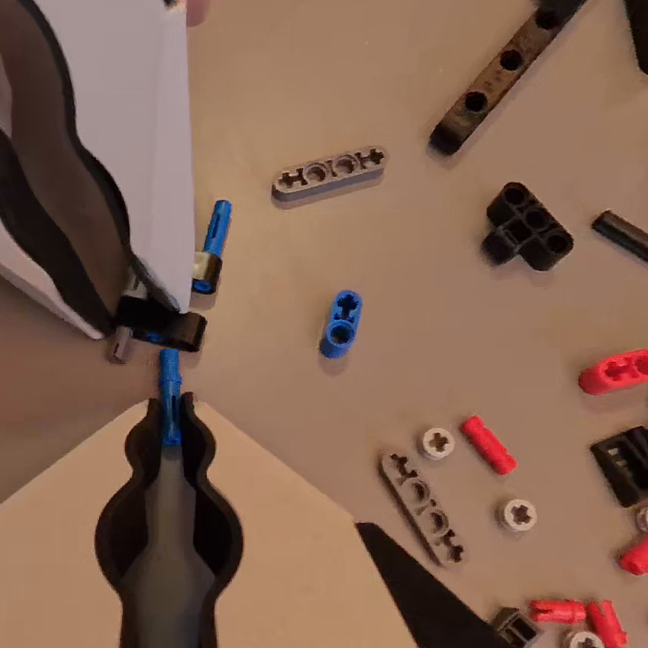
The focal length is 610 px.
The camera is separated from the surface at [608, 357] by 16.8 centimetres.
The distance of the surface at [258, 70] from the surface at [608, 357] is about 12.0 centimetres.
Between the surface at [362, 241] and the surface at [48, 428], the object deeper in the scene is the surface at [362, 241].
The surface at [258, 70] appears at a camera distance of 19.4 centimetres.
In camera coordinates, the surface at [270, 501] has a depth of 9.6 centimetres.
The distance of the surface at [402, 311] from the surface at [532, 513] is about 5.8 centimetres.
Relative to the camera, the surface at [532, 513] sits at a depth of 15.4 centimetres.
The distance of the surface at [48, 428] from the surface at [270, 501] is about 7.5 centimetres.
